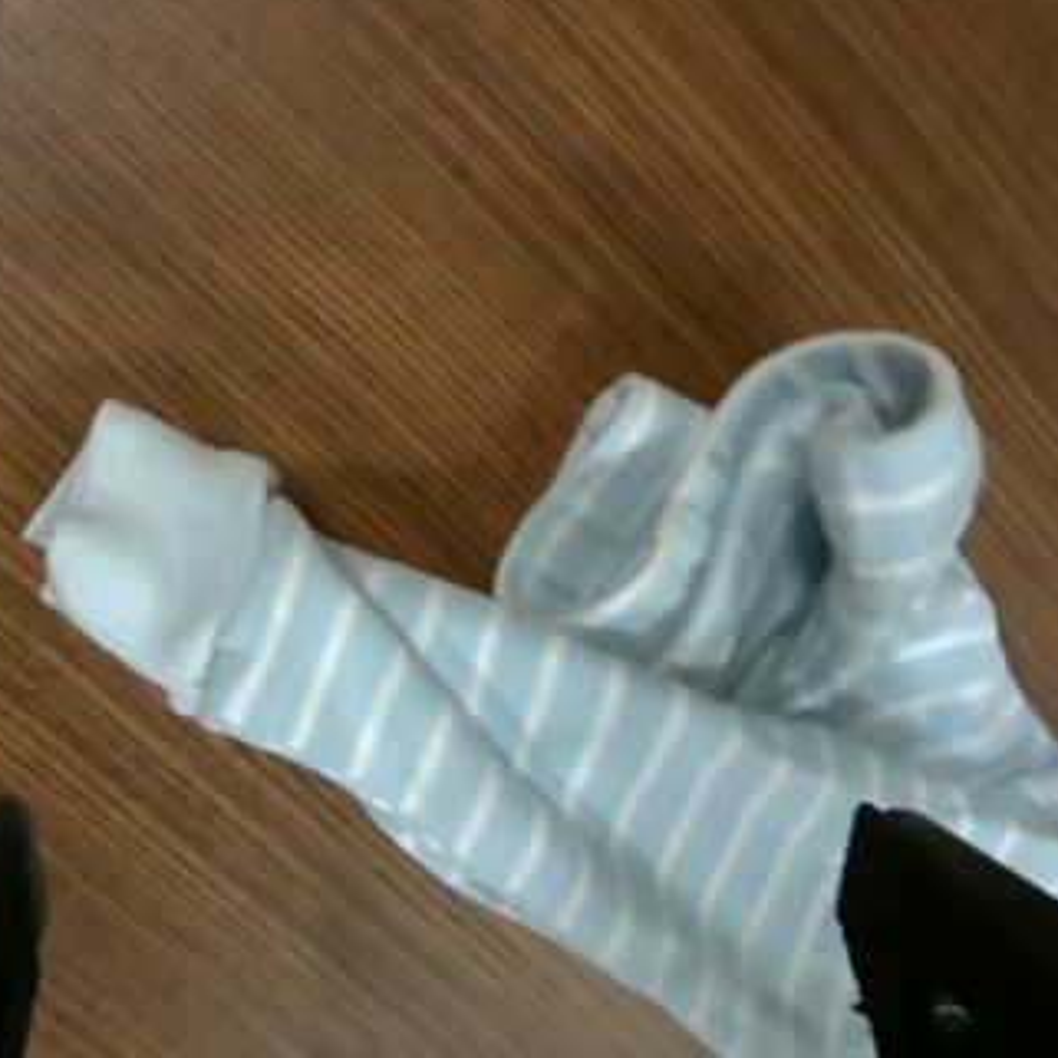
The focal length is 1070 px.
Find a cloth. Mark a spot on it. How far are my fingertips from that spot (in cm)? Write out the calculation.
Where the fingertips would meet: at (465, 854), depth ≈ 9.5 cm
Cloth: at (614, 733), depth ≈ 17.9 cm
Ahead = object depth - fingertip depth = 17.9 - 9.5 = 8.4 cm
Right of the fingertips ≈ 2.5 cm
Down from the fingertips ≈ 1.1 cm
Total distance = √(ahead² + right² + down²) = √(8.4² + 2.5² + 1.1²) = 8.8 cm
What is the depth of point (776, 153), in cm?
18.9
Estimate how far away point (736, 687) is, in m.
0.184
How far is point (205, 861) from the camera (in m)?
0.189
